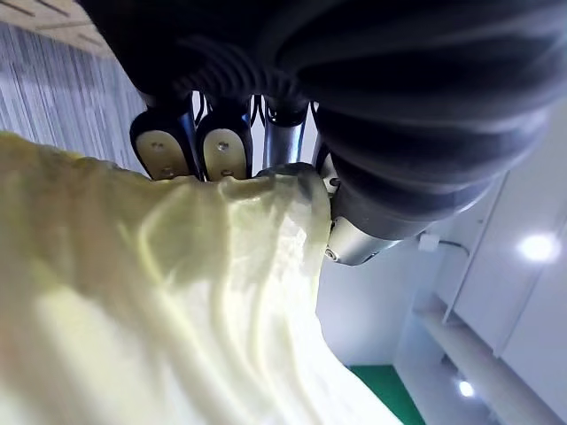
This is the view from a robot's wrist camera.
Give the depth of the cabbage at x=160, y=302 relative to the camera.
79 millimetres.

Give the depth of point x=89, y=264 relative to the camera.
76 millimetres.

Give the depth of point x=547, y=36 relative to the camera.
40 millimetres.

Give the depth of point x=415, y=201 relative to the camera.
69 millimetres.

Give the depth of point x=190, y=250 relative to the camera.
85 millimetres.

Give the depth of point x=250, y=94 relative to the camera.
75 millimetres.

